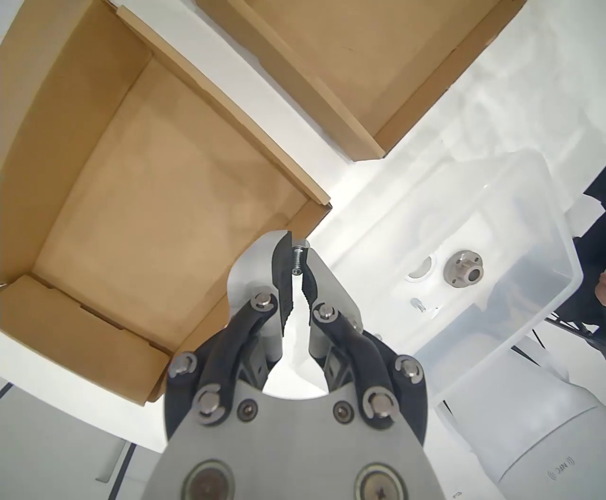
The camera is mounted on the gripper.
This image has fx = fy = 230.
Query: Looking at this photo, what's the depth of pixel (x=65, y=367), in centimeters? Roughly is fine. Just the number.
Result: 23
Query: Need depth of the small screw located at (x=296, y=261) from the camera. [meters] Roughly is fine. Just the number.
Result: 0.13
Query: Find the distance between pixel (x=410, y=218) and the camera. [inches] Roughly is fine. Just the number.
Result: 11
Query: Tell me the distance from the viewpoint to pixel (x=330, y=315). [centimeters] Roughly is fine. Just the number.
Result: 9
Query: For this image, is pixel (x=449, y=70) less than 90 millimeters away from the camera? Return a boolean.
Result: False
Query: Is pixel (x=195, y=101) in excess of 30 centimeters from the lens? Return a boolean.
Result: False
